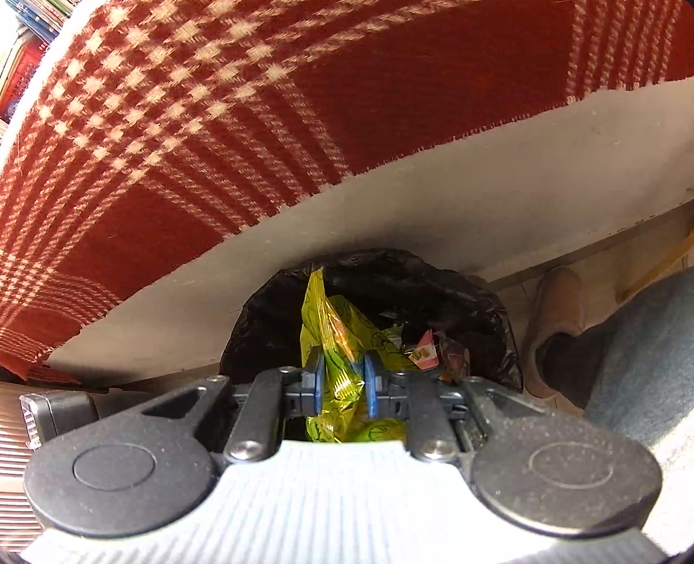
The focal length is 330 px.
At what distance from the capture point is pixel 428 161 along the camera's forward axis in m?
0.228

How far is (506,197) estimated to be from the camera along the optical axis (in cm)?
29.1

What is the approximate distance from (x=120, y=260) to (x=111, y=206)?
5.7cm

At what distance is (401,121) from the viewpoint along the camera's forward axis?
127mm

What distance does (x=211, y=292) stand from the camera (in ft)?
1.208

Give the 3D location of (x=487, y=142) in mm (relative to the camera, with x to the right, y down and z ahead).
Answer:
(106, -104, 214)

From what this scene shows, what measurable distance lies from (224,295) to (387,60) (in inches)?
13.54

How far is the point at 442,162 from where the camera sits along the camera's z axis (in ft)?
0.760

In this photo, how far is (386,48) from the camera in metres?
0.092

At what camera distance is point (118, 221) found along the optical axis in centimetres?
14.4

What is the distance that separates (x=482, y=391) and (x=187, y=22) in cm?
14.0

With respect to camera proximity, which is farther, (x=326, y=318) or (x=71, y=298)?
(x=71, y=298)

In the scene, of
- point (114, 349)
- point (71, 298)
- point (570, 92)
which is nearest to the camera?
point (570, 92)

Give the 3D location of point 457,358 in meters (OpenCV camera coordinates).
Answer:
(0.116, 0.081, 0.324)

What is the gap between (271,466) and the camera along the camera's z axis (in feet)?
0.170

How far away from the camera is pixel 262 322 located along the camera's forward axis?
33.3 centimetres

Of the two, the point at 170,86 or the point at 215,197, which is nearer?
the point at 170,86

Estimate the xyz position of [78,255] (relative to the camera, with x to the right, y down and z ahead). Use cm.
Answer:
(-17.2, -1.6, 15.6)

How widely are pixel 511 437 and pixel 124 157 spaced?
0.536 ft

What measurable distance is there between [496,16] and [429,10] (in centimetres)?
2.6

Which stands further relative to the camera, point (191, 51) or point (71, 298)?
point (71, 298)

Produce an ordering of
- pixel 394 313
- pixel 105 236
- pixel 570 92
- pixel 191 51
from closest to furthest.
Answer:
pixel 191 51
pixel 570 92
pixel 105 236
pixel 394 313

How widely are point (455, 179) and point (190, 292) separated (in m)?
0.313
